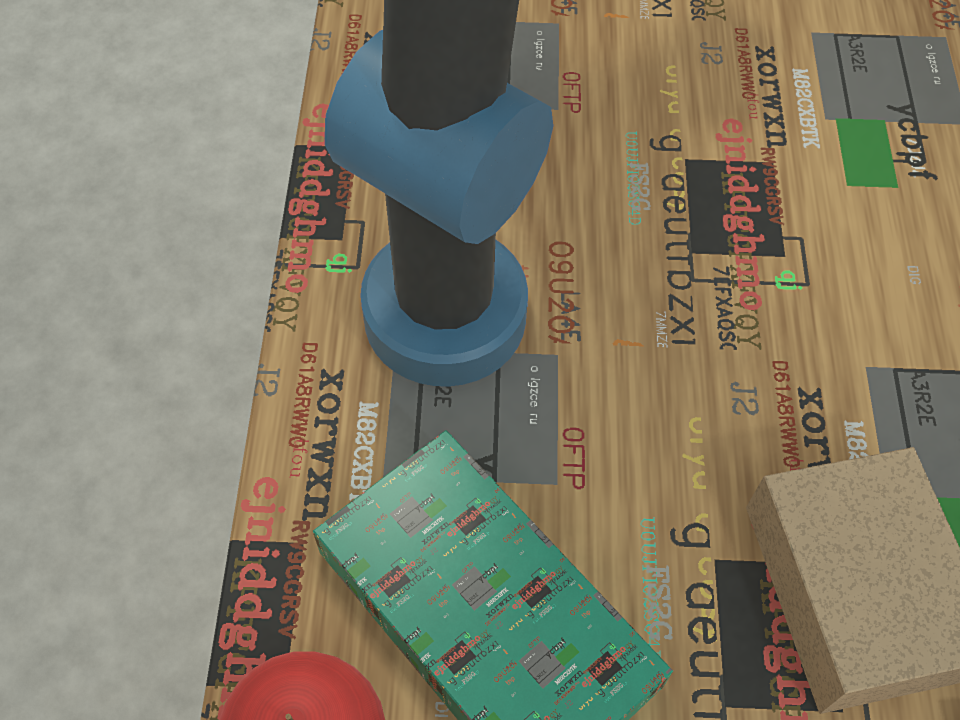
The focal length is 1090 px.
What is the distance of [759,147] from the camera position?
767mm

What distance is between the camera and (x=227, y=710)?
1.670ft

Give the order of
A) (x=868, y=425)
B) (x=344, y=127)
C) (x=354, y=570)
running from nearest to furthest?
(x=344, y=127) < (x=354, y=570) < (x=868, y=425)

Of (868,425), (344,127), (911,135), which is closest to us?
(344,127)

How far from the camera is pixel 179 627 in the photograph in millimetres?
1503

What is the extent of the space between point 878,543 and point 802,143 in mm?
320

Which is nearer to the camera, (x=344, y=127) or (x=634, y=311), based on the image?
(x=344, y=127)

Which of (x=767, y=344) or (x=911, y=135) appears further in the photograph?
(x=911, y=135)

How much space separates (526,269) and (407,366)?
115mm

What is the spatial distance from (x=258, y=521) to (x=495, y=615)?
0.153 m

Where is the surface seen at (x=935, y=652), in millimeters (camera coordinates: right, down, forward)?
(227, 146, 541)

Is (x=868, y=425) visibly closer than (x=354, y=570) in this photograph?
No

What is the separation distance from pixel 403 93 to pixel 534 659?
11.18 inches

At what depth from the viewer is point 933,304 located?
702 millimetres

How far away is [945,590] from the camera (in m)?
0.558

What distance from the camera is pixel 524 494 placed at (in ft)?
2.072

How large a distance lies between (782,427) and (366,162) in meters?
0.301

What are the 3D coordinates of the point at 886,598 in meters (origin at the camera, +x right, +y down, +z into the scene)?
(0.207, 0.122, 0.555)

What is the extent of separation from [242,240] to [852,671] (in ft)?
4.827

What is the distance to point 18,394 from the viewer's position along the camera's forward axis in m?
1.685

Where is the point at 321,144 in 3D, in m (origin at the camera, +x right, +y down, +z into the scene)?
(-0.111, -0.151, 0.764)

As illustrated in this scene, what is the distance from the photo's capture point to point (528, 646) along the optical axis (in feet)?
1.807

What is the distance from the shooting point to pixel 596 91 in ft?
2.601
